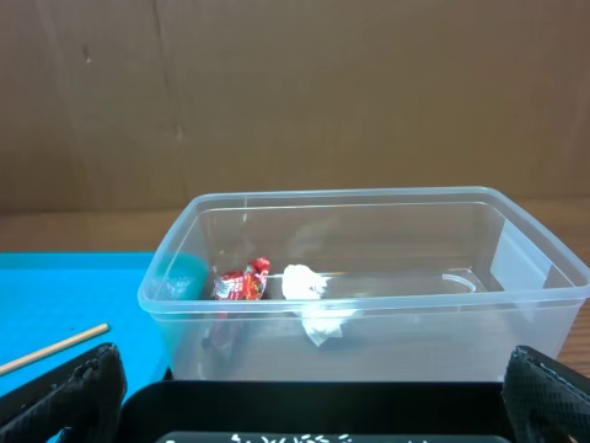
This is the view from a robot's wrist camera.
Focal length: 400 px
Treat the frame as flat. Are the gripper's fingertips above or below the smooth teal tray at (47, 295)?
Below.
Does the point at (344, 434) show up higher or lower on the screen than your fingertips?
Lower.
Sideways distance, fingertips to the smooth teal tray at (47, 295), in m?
Left by 0.286 m.
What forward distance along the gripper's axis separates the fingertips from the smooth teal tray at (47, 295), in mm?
278 mm.
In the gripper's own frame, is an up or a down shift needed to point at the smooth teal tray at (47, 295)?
Down.
